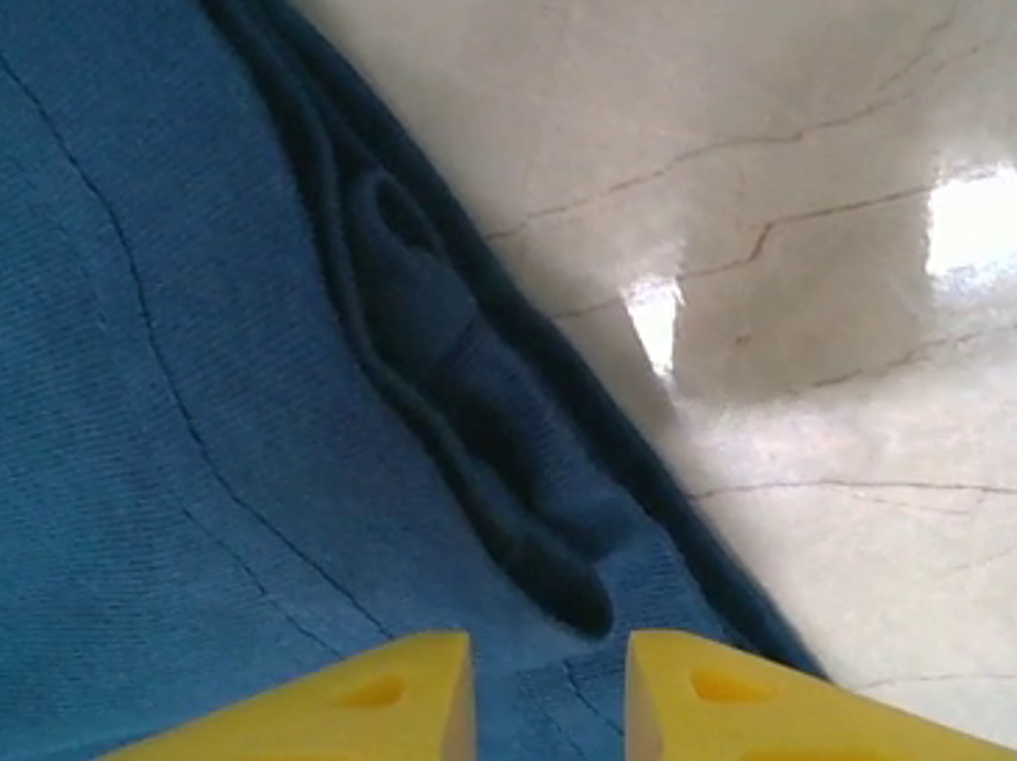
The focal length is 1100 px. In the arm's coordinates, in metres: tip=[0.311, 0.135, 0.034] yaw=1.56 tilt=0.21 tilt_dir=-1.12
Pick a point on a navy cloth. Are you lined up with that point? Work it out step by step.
Navy cloth: at (106, 390)
Where the gripper would land: (577, 546)
Offset right in the image ≈ -0.045 m
Offset up in the image ≈ 0.017 m
Image right, in the arm's axes = (cos(yaw), sin(yaw)) = (cos(1.56), sin(1.56)) = (0.011, 1.000)
Image up, in the arm's axes = (-sin(yaw), cos(yaw)) = (-1.000, 0.011)
Move = offset right × image right + offset up × image up = -0.045 × (0.011, 1.000) + 0.017 × (-1.000, 0.011) = (-0.017, -0.045) m
New position = tip + move = (0.311, 0.135) + (-0.017, -0.045) = (0.294, 0.090) m
Distance to move = √((-0.017)² + (-0.045)²) = 0.048 m
Lined up (within 0.02 m)? 0.048 ≥ 0.02, so no
